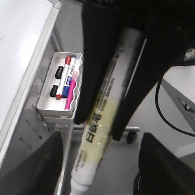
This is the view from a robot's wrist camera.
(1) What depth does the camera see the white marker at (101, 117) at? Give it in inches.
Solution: Somewhere near 4.8 inches.
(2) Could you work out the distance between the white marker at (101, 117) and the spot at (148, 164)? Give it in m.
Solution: They're about 0.038 metres apart.
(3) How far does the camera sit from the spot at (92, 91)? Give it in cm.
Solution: It's about 12.1 centimetres away.
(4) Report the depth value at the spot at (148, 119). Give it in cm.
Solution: About 123.8 centimetres.
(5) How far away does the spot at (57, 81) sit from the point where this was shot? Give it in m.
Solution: The spot at (57, 81) sits about 0.550 metres away.
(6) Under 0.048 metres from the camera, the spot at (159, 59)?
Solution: No
